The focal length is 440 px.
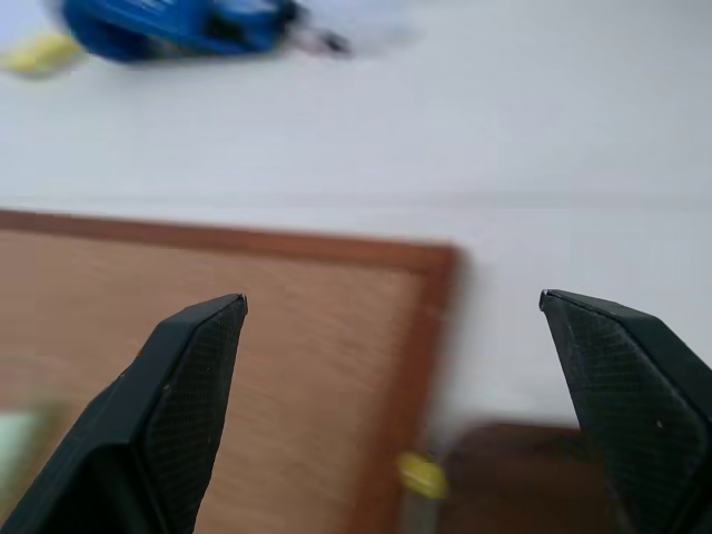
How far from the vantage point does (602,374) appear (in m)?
0.08

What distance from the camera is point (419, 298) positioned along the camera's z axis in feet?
0.63

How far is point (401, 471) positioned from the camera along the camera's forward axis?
14.4 centimetres

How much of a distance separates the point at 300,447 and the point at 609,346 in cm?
11.0

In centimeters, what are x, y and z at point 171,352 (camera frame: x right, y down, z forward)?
(-2.8, 1.4, 7.0)

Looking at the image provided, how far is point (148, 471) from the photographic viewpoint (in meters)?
0.06

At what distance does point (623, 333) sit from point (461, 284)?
0.445ft

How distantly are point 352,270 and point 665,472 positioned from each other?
0.516 ft

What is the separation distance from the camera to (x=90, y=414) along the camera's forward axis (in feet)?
0.20

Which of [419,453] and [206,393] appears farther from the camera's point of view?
[419,453]

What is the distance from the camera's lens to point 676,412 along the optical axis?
0.202 feet

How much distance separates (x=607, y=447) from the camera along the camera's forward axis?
7.8cm

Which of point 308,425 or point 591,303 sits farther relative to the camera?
point 308,425

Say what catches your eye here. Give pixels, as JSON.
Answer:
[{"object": "dark reddish-brown tray", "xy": [517, 468]}]

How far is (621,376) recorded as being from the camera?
2.90 inches

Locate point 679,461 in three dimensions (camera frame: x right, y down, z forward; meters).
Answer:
(0.046, 0.027, 0.061)

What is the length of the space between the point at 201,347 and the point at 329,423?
95mm

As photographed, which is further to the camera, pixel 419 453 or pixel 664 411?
pixel 419 453
